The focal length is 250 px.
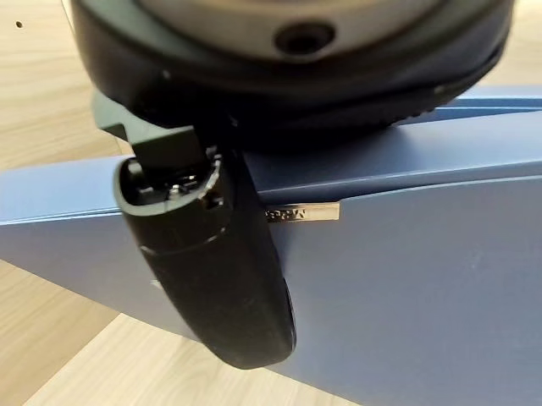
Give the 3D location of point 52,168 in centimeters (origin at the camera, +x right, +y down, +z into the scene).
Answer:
(-10.5, -2.1, 12.4)

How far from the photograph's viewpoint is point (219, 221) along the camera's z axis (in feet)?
0.208

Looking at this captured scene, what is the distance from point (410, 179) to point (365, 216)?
0.68 inches

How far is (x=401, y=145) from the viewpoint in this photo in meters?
0.084

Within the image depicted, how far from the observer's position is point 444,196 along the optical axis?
8.1cm

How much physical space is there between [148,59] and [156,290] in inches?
4.18

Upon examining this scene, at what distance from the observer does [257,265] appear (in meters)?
0.076

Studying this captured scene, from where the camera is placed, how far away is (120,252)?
0.365ft

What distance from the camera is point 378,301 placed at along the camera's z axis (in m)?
0.110

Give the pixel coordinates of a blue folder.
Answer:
[423, 280]

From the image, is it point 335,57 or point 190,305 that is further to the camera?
point 190,305

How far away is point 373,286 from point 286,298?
39 millimetres

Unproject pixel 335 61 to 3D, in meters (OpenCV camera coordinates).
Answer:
(0.014, -0.030, 0.051)

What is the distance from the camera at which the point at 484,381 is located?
0.449ft

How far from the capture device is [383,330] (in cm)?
12.0

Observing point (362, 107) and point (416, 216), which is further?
point (416, 216)

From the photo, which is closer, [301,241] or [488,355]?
[301,241]

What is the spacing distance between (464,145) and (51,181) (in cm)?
16.7
